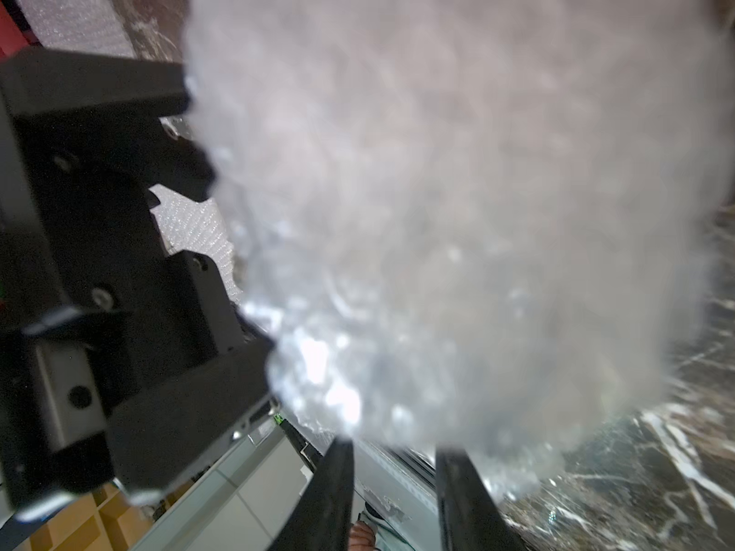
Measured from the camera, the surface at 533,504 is 217 millimeters away.
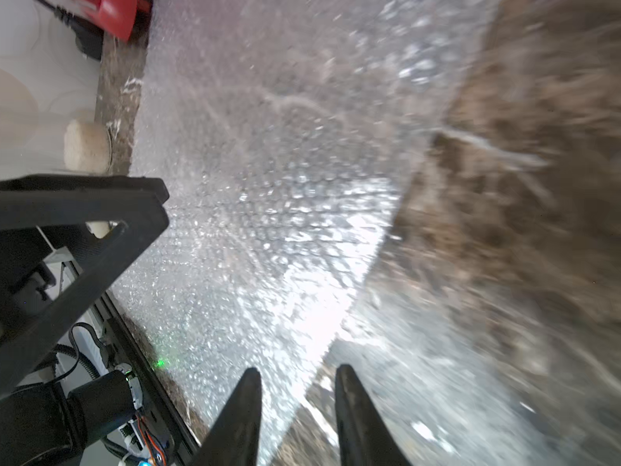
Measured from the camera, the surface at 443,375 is 146 millimeters away.
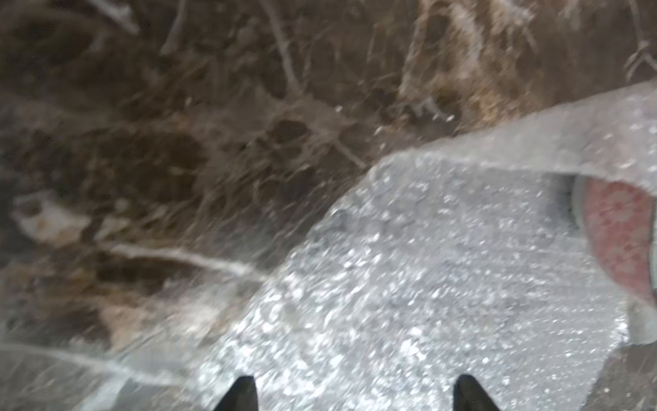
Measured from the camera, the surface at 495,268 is 198 millimeters away.
